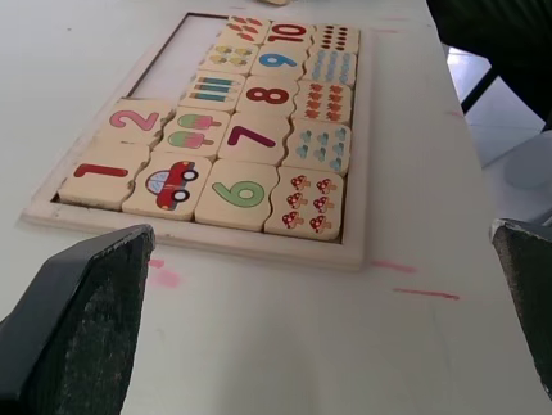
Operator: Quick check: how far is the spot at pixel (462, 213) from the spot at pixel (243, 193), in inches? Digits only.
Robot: 3.6
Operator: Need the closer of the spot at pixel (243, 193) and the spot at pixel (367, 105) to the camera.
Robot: spot at pixel (243, 193)
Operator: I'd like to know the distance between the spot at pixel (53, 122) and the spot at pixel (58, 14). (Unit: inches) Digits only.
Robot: 5.0
